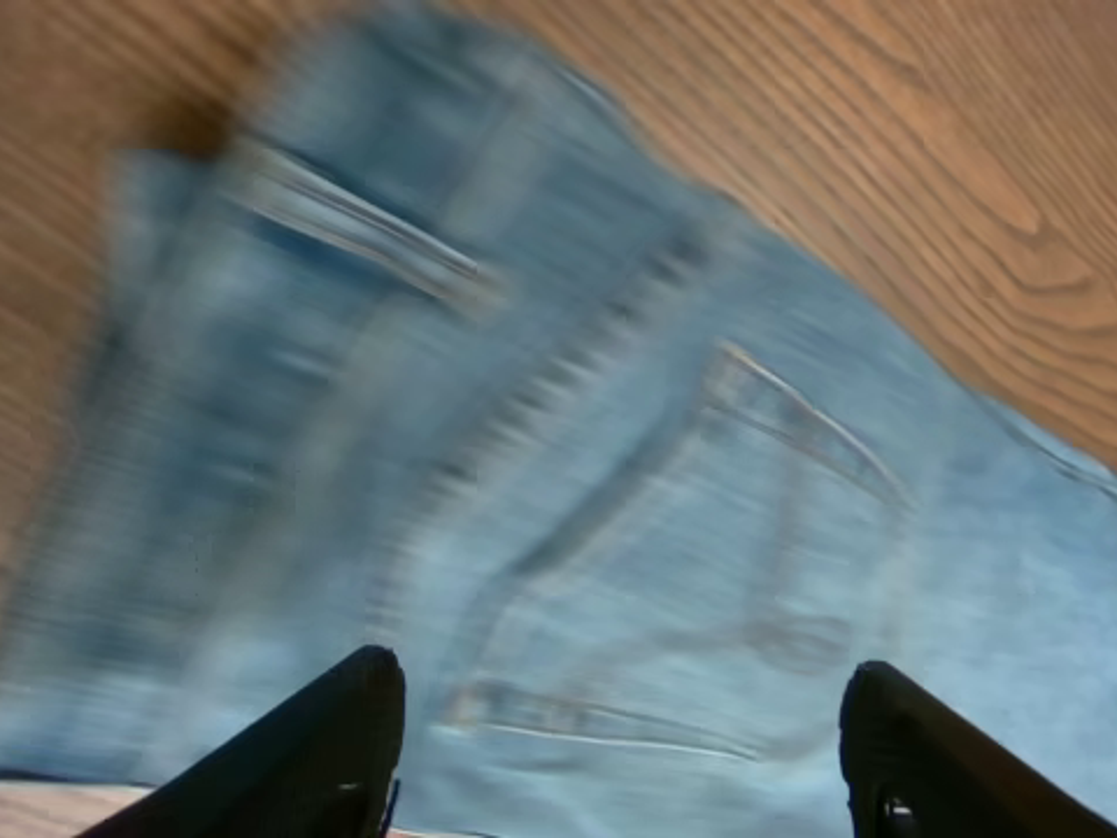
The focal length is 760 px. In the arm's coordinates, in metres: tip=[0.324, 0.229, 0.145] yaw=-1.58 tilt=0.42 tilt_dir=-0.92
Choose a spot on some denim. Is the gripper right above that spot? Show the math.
Denim: at (510, 429)
Where the gripper would land: (457, 431)
Offset right in the picture ≈ 0.016 m
Offset up in the picture ≈ -0.001 m
Picture right, in the arm's axes = (cos(yaw), sin(yaw)) = (cos(-1.58), sin(-1.58)) = (-0.009, -1.000)
Picture up, in the arm's axes = (-sin(yaw), cos(yaw)) = (1.000, -0.009)
Move = offset right × picture right + offset up × picture up = 0.016 × (-0.009, -1.000) + (-0.001) × (1.000, -0.009) = (-0.001, -0.016) m
Target = tip + move = (0.324, 0.229) + (-0.001, -0.016) = (0.323, 0.213) m
Distance to move = √((-0.001)² + (-0.016)²) = 0.016 m
Lined up (within 0.02 m)? 0.016 < 0.02, so yes
